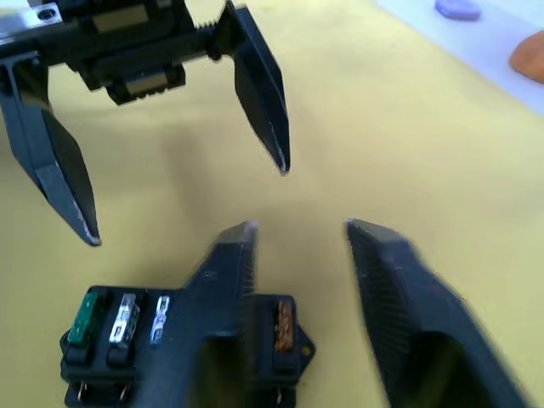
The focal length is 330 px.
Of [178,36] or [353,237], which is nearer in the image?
[353,237]

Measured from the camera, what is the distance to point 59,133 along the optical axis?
116 millimetres

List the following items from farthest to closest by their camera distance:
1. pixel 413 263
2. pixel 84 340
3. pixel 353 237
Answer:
1. pixel 84 340
2. pixel 353 237
3. pixel 413 263

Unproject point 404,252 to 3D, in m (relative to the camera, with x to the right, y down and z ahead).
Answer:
(0.029, 0.012, 0.074)

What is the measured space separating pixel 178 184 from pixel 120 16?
0.11 m

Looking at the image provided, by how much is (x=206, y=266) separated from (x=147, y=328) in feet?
0.26

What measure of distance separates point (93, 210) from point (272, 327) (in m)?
0.08

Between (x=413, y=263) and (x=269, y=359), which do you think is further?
(x=269, y=359)

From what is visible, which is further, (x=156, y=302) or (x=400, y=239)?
(x=156, y=302)

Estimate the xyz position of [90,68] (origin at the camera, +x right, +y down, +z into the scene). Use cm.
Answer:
(-7.4, -5.3, 13.1)

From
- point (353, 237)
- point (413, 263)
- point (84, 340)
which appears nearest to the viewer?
point (413, 263)

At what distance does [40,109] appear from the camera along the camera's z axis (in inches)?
4.29

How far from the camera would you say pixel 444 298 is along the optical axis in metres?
0.06

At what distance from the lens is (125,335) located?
12.6 centimetres

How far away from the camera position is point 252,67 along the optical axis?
5.59 inches

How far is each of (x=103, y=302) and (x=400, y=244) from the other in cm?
12.2

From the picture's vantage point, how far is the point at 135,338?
0.432 feet

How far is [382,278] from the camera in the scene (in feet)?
0.24

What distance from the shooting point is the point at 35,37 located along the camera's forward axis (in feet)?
0.38

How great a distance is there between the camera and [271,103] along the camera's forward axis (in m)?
0.14

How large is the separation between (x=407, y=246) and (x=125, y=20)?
12.4cm

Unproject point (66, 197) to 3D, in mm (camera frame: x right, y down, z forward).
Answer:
(-67, -1, 106)

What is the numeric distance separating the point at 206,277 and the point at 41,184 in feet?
0.24
